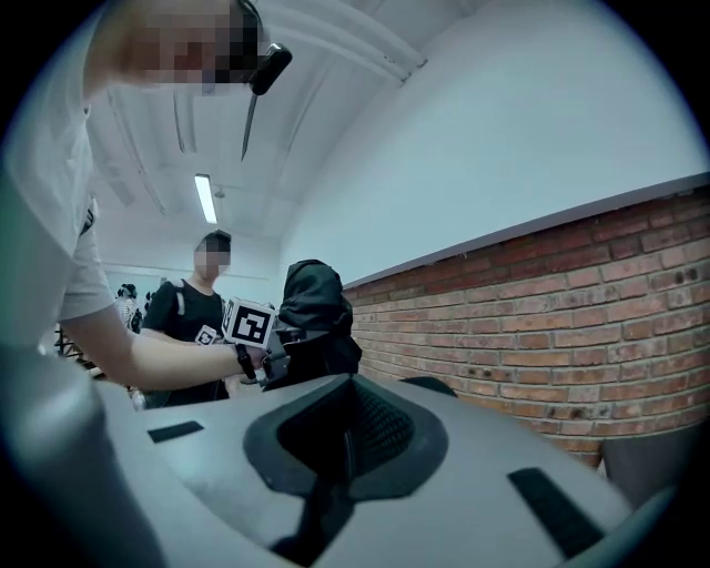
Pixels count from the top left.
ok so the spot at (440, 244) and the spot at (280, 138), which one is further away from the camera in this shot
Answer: spot at (280, 138)
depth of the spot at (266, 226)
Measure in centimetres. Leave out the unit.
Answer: 282
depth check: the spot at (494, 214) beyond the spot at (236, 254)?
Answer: nope
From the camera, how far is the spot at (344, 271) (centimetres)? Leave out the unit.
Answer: 110
